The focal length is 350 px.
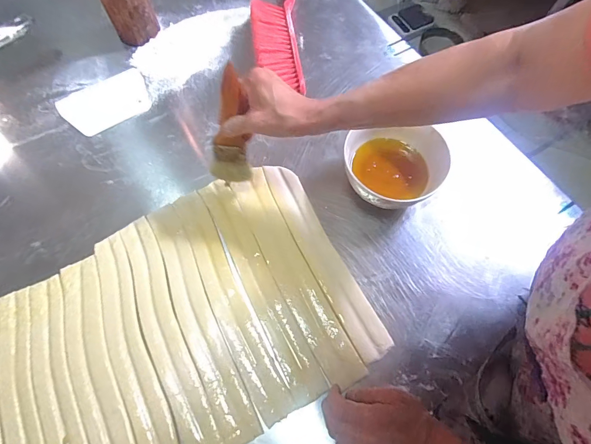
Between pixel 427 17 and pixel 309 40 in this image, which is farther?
pixel 427 17

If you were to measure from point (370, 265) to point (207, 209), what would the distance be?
0.860 ft

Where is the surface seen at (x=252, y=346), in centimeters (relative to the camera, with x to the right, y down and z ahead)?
(-5.7, 16.5, 45.9)

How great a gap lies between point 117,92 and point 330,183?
431mm

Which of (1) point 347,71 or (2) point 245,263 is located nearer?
(2) point 245,263

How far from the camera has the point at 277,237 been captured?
52.0cm

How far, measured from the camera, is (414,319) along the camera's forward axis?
47.5cm

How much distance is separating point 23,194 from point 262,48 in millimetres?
464

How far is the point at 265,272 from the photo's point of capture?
1.643ft

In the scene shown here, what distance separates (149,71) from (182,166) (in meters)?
0.22

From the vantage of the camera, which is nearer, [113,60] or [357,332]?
[357,332]

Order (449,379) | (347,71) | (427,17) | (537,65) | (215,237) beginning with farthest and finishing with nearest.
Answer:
(427,17) > (347,71) > (215,237) > (449,379) > (537,65)

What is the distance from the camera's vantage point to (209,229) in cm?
52.4

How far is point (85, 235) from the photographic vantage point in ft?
1.73

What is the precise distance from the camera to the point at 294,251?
20.15 inches

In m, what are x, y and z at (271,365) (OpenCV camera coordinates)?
(-0.031, 0.186, 0.448)

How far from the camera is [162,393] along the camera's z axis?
1.431 ft

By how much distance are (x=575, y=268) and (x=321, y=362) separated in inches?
12.00

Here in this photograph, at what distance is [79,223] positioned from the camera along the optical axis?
0.54 meters

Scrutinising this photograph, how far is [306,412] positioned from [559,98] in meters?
0.43

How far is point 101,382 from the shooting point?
44.2 cm

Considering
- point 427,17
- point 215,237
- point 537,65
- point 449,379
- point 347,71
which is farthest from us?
point 427,17

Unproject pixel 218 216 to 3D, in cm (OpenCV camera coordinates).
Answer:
(-11.8, -0.9, 53.1)
